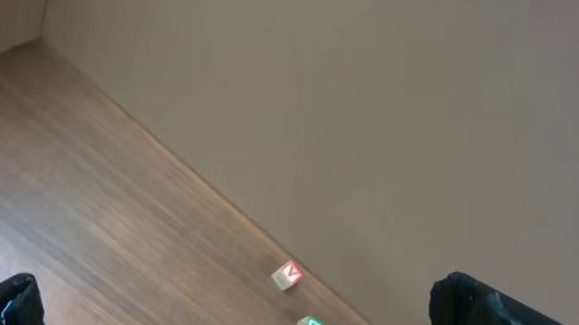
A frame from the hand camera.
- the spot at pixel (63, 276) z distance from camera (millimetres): 505
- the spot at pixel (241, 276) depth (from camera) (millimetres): 642
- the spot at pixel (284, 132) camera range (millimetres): 589
